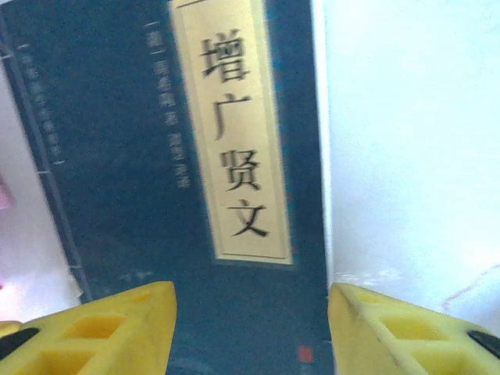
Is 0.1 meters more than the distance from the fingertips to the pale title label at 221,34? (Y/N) Y
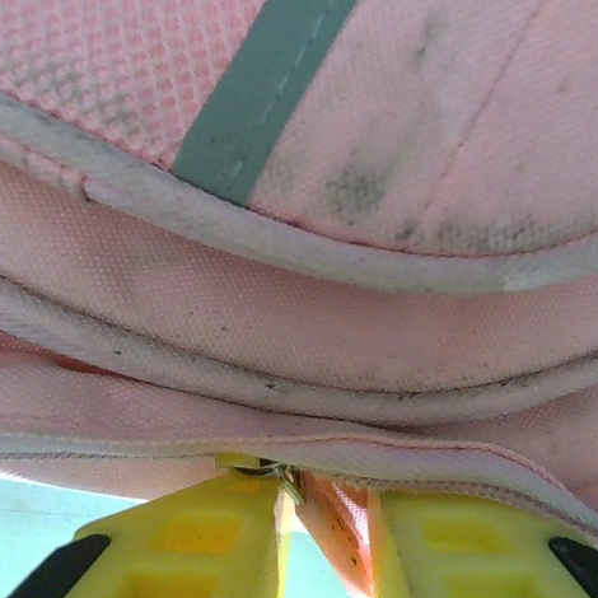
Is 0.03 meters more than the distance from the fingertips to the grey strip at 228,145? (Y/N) N
